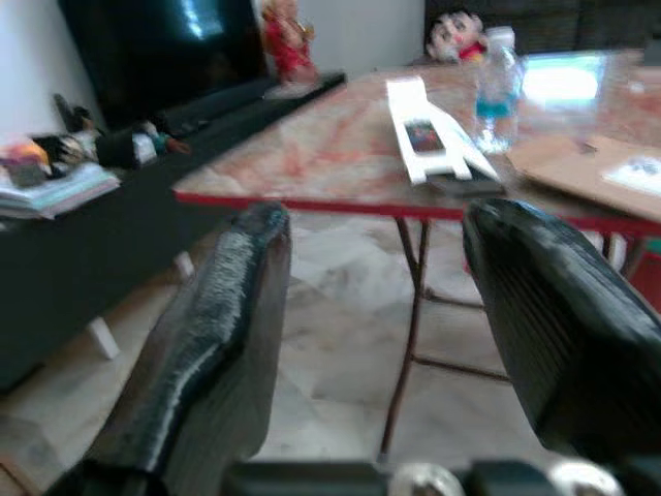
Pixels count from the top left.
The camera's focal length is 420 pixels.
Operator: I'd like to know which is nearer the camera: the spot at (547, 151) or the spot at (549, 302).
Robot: The spot at (549, 302).
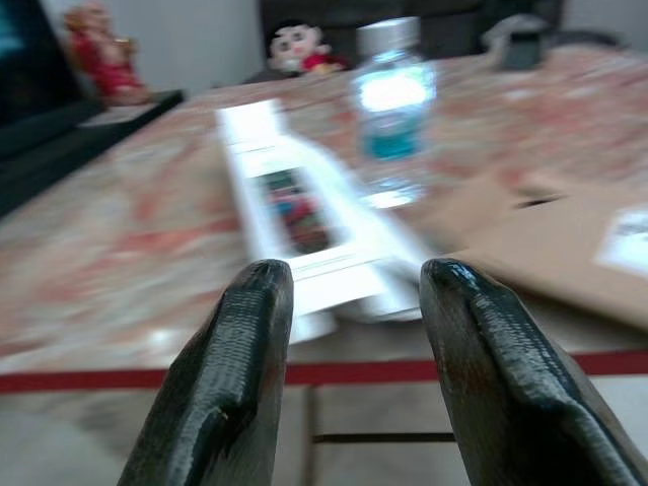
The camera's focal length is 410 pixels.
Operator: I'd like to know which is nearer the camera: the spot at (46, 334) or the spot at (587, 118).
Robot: The spot at (46, 334).
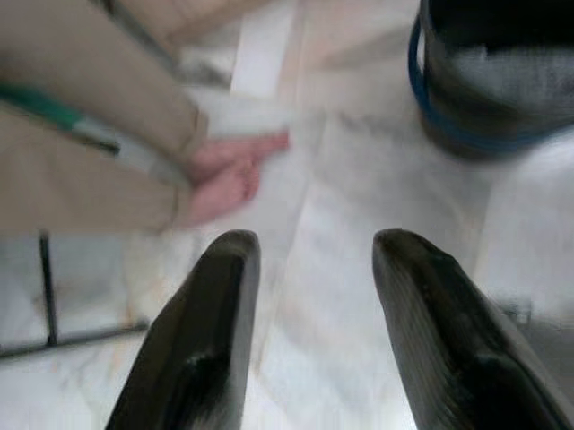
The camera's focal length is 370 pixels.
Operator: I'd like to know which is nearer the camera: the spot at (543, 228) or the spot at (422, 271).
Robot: The spot at (422, 271).
